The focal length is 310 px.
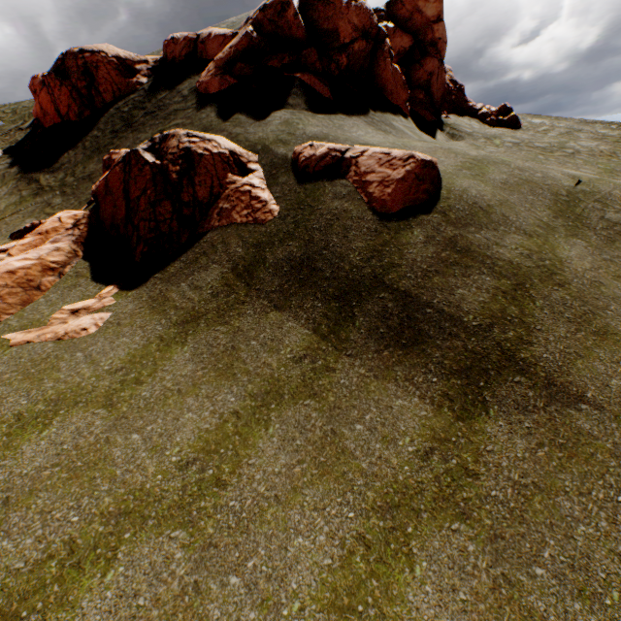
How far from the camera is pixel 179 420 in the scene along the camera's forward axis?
6.24m

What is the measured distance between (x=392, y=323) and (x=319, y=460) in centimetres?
341

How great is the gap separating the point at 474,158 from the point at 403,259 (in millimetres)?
7653

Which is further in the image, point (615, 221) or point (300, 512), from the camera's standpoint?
point (615, 221)

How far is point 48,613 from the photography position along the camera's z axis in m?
4.01

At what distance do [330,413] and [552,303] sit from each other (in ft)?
19.4

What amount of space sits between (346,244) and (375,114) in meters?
10.5

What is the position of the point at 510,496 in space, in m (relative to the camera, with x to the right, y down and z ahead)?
(3.28, 3.04, 5.09)

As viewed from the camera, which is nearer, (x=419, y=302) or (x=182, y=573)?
(x=182, y=573)

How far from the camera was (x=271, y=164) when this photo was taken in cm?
1124

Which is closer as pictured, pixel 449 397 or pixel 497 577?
pixel 497 577

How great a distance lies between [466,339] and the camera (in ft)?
22.4

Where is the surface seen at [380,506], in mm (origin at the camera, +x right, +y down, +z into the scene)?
(1146, 3201, 5059)

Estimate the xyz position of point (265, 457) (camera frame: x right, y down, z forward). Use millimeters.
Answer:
(-825, 2687, 5676)

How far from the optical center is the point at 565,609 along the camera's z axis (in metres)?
4.14

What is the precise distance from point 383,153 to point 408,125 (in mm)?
8850

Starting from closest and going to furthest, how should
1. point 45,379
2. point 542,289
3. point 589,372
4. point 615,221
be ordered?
1. point 589,372
2. point 45,379
3. point 542,289
4. point 615,221

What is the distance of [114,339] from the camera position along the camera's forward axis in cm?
796

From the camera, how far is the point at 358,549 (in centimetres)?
463

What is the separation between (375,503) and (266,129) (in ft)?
43.4

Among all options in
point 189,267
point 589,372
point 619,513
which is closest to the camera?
point 619,513

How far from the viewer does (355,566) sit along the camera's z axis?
4.48m

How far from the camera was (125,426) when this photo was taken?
6.14 meters
